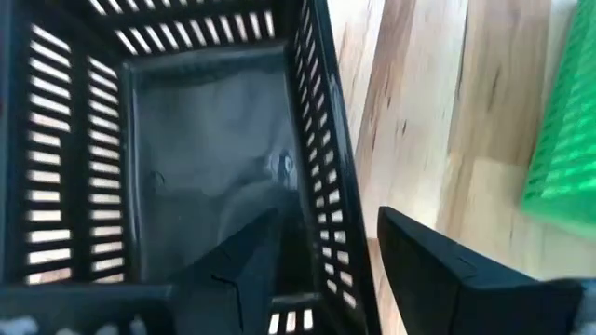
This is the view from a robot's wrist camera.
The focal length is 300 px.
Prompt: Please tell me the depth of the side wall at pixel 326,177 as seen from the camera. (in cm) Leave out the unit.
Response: 12.3

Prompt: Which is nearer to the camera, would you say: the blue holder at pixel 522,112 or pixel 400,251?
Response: can't see any blue holder

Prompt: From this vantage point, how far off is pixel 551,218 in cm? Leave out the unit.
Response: 14.3

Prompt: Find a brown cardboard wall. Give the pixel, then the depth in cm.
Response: not in this picture

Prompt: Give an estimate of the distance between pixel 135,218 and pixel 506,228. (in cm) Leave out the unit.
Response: 18.3

